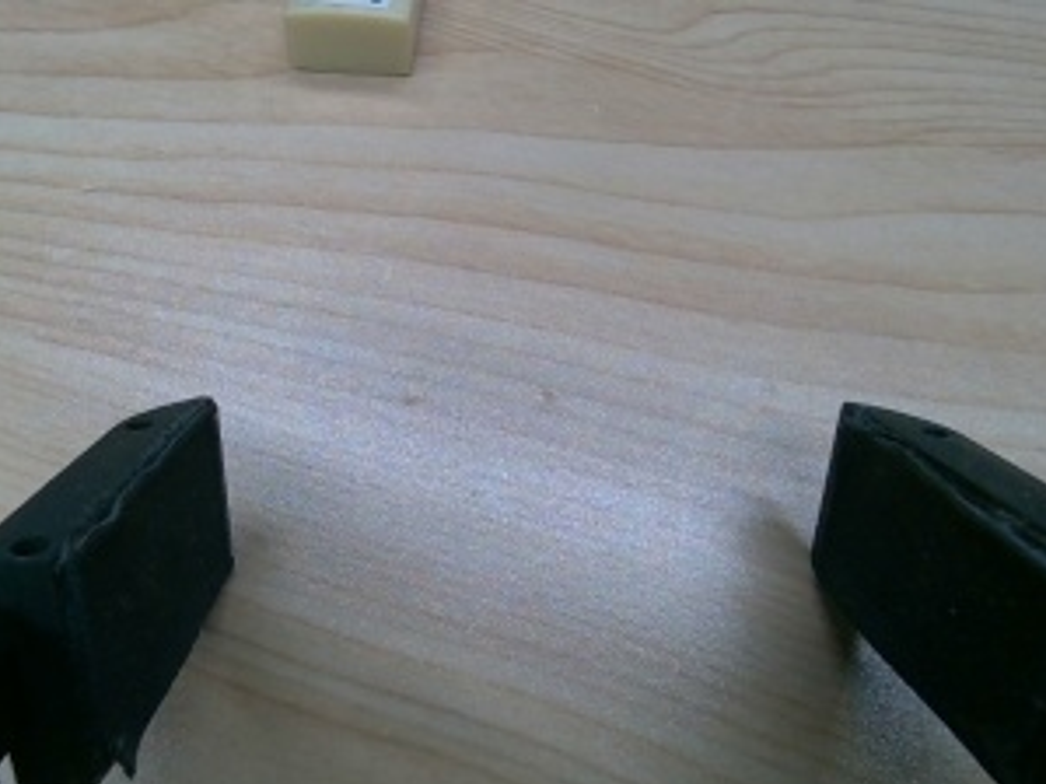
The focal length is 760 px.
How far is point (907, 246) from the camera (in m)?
0.13
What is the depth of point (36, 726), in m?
0.06
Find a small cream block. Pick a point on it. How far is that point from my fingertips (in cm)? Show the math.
Where the fingertips would meet: at (517, 464), depth: about 11.2 cm
Small cream block: at (351, 36), depth: about 13.8 cm
Ahead = object depth - fingertip depth = 13.8 - 11.2 = 2.6 cm
Right of the fingertips: about -2.8 cm
Down from the fingertips: about -7.6 cm
Total distance = sqrt(ahead^2 + right^2 + down^2) = sqrt(2.6^2 + (-2.8)^2 + (-7.6)^2) = 8.5 cm
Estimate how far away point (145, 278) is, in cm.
12.3
